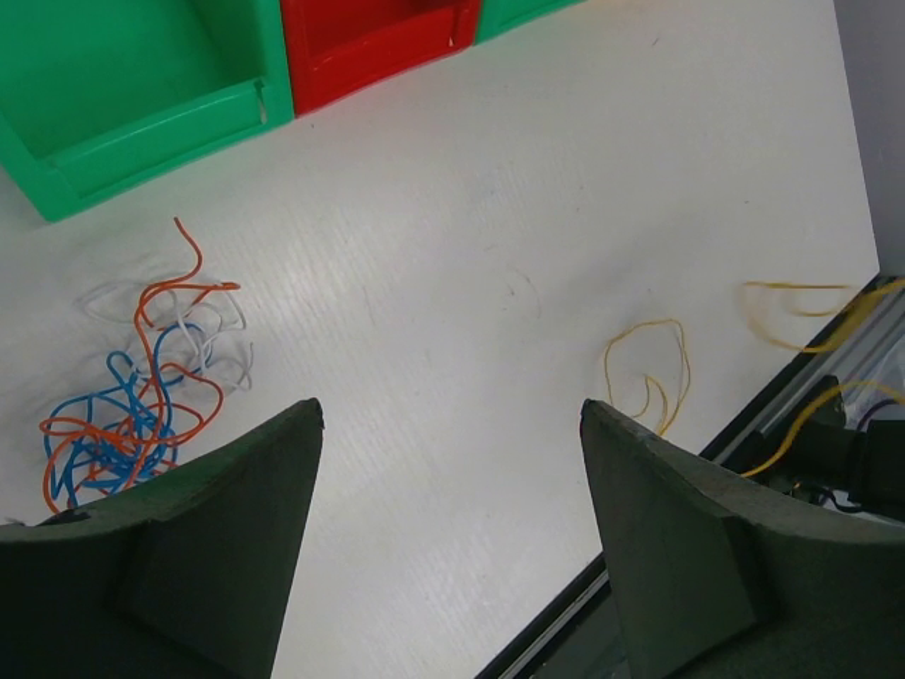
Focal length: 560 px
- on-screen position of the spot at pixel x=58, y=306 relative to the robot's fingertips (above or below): Above.
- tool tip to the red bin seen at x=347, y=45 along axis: 20.4 centimetres.
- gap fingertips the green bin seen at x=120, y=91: 23.6 centimetres.
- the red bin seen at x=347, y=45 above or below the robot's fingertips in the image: Above.
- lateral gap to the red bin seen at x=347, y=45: 5.2 centimetres to the left.
